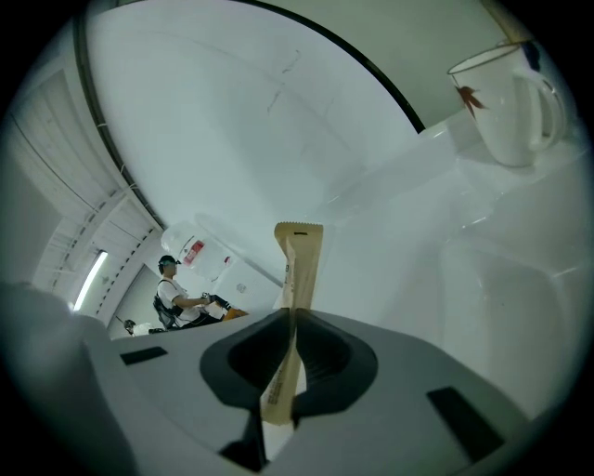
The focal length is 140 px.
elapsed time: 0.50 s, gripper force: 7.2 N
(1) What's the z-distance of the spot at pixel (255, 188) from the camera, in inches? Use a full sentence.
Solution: In camera coordinates, the spot at pixel (255, 188) has a depth of 14.1 inches.
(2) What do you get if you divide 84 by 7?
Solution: Dividing 84 by 7 gives 12.
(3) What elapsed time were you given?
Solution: 0.50 s
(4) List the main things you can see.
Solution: Tan paper packet, white mug, people, strip light, gripper
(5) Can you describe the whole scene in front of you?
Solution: My gripper is holding a narrow tan paper packet in front of a glossy white surface. A white mug with a reddish-brown leaf design stands at the upper right. On the left, a person in a dark cap and white shirt is in the background, near a bright strip light.
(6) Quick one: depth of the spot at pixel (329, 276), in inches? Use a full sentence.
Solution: The camera sees the spot at pixel (329, 276) at a depth of 7.9 inches.
